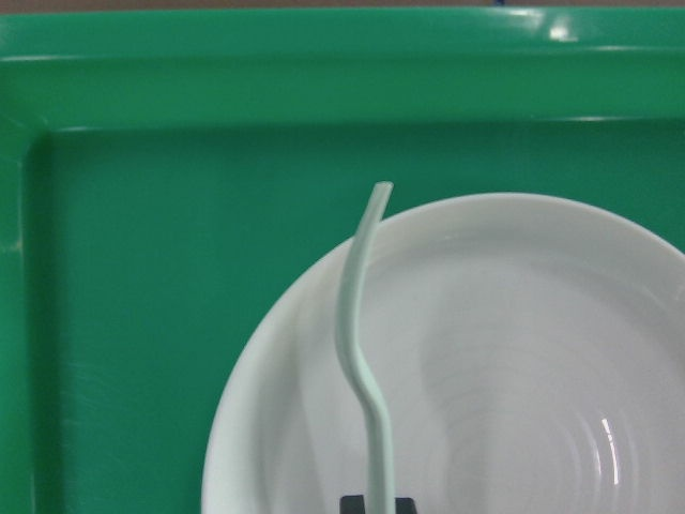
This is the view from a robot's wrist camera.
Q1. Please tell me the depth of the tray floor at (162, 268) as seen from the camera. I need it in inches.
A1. ~6.6 inches

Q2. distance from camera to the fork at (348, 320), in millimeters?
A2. ~167 millimeters

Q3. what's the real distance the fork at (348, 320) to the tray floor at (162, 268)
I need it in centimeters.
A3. ~6.5 centimeters

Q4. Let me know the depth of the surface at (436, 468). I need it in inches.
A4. ~6.6 inches

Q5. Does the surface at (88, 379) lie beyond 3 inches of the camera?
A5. Yes

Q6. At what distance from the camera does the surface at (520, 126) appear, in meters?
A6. ~0.177 meters

